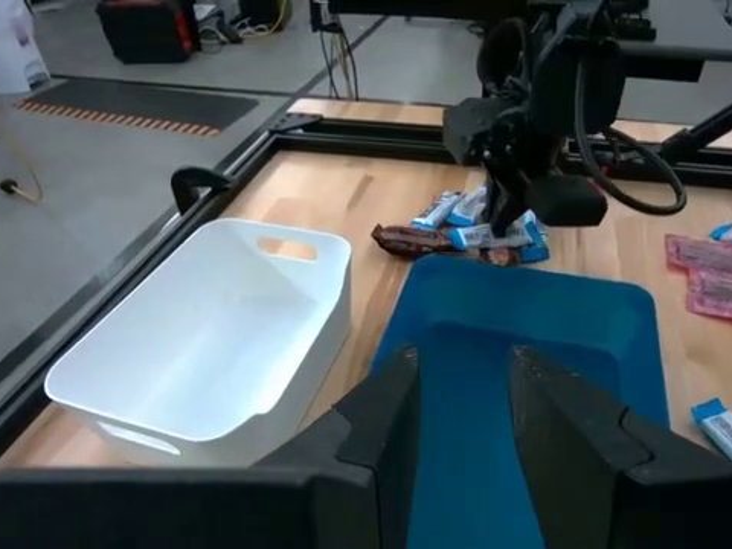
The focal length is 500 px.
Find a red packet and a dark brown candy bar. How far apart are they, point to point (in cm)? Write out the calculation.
Red packet: pixel (723, 295), depth: about 45.3 cm
Dark brown candy bar: pixel (410, 243), depth: about 49.6 cm
Gap in the image plane: about 29.4 cm
Depth gap = 49.6 - 45.3 = 4.3 cm
Straight-line distance = sqrt(gap in the image plane^2 + depth gap^2) = sqrt(29.4^2 + 4.3^2) = 29.7 cm
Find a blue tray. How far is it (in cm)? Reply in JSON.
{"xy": [475, 310], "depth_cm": 41.7}
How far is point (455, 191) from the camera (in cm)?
60.6
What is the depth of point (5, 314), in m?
1.702
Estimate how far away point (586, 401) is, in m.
0.077
